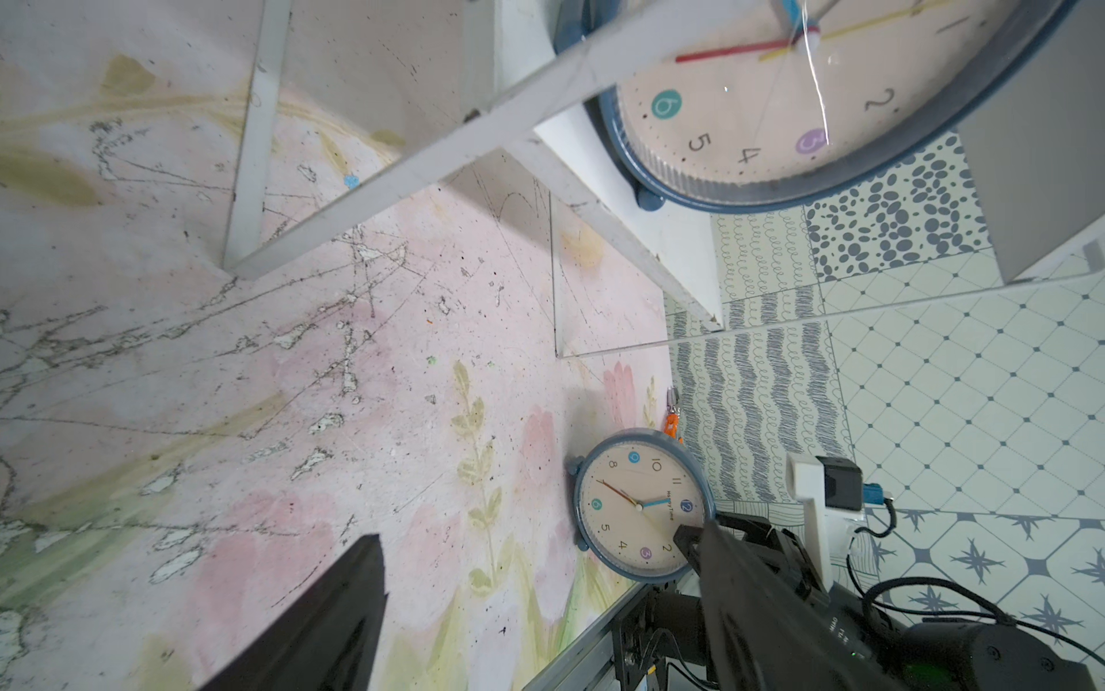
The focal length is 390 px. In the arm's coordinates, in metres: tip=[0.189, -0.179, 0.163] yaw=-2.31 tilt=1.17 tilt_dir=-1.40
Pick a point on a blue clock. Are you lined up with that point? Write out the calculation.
Blue clock: pixel (642, 488)
Spot straight below the gripper: (267, 523)
Error right in the picture: about 0.282 m
Error up in the picture: about 0.013 m
Picture right, in the arm's axes = (cos(yaw), sin(yaw)) = (cos(-2.31), sin(-2.31)) = (-0.674, -0.739)
Picture up, in the arm's axes = (-sin(yaw), cos(yaw)) = (0.739, -0.674)
Move = error right * picture right + error up * picture up = 0.282 * (-0.674, -0.739) + 0.013 * (0.739, -0.674) = (-0.180, -0.217) m
Target = tip + move = (0.189, -0.179) + (-0.180, -0.217) = (0.009, -0.396) m
Length of the move = sqrt((-0.180)^2 + (-0.217)^2) = 0.282 m
Lined up (within 0.02 m)? 0.282 >= 0.02, so no
